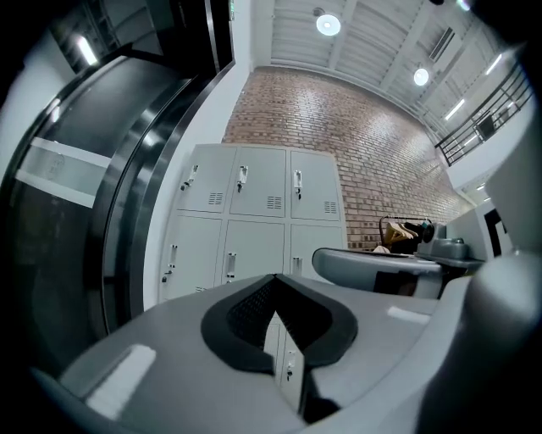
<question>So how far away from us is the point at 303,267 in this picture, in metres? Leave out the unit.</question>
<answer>0.527</answer>
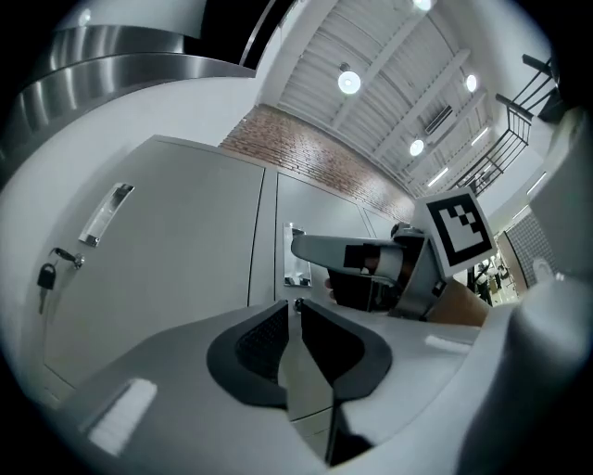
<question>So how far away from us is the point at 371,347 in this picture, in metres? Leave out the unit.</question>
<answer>0.048</answer>
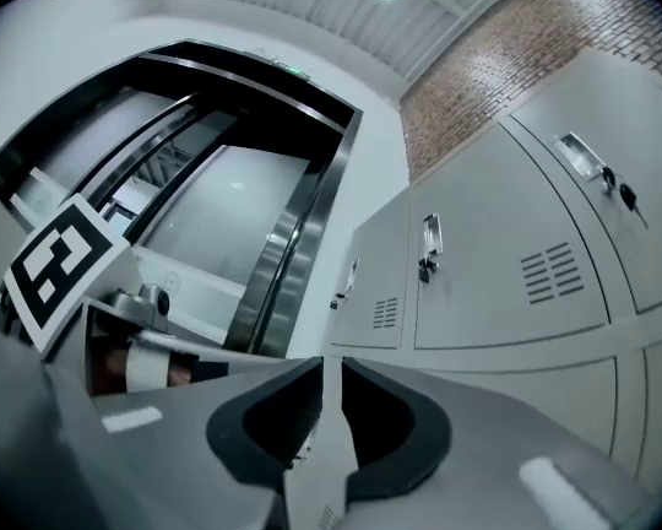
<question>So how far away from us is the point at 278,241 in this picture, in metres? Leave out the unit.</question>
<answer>0.824</answer>
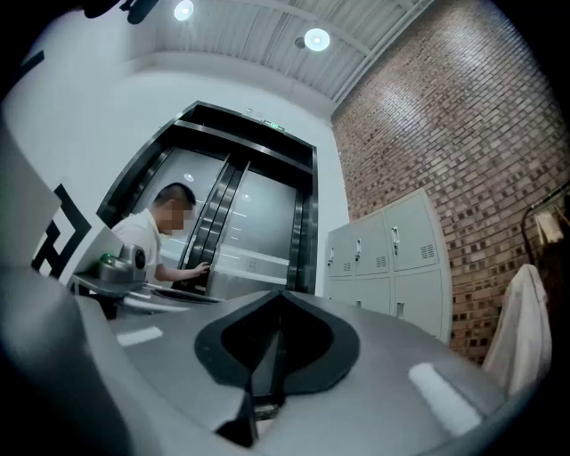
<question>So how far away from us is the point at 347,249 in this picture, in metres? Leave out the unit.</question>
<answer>1.023</answer>
